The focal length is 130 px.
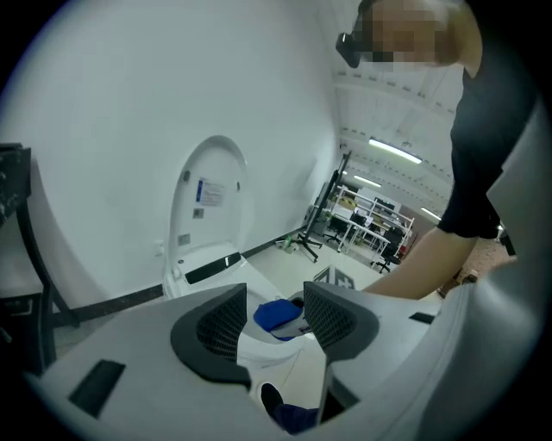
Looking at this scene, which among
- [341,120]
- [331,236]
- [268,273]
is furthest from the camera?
[331,236]

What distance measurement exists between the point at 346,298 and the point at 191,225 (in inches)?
19.82

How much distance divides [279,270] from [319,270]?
0.79 meters

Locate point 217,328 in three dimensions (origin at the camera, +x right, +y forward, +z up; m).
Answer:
(-0.038, 0.067, -0.072)

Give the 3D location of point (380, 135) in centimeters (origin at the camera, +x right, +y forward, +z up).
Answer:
(254.6, 233.3, 204.2)

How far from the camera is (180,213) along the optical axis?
377mm

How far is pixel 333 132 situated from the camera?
2.30 meters

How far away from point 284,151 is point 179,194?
100.4 centimetres

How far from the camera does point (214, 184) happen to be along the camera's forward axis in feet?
1.54

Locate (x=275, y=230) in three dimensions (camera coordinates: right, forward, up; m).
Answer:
(-0.006, 1.853, -0.159)

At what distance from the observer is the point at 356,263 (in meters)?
2.78

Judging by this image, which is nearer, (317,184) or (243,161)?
(243,161)

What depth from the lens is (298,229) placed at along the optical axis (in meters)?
3.25

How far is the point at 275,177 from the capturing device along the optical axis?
119.7cm

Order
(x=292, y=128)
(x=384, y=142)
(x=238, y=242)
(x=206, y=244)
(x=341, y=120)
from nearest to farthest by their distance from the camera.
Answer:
(x=206, y=244)
(x=238, y=242)
(x=292, y=128)
(x=384, y=142)
(x=341, y=120)

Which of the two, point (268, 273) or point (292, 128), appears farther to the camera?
point (268, 273)

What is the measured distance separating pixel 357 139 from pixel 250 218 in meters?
3.74

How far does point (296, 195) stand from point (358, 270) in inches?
86.30

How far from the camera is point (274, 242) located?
2.29 metres

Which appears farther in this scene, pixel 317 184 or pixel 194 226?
pixel 317 184

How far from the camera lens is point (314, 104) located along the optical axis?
1.18 m

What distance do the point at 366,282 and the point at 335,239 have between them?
157.2 cm

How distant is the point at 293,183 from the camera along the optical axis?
1657mm
